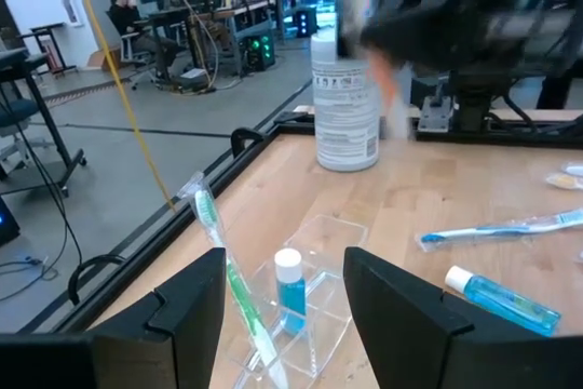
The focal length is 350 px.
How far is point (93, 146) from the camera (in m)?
3.289
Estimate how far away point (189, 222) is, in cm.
52.1
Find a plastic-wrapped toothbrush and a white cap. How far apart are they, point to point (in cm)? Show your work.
Plastic-wrapped toothbrush: pixel (197, 192), depth ≈ 27.5 cm
White cap: pixel (287, 257), depth ≈ 28.9 cm
Gap in the image plane ≈ 9.0 cm
Depth gap = 28.9 - 27.5 = 1.4 cm
Distance = sqrt(gap in the image plane^2 + depth gap^2) = sqrt(9.0^2 + 1.4^2) = 9.1 cm
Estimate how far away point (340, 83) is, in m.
0.510
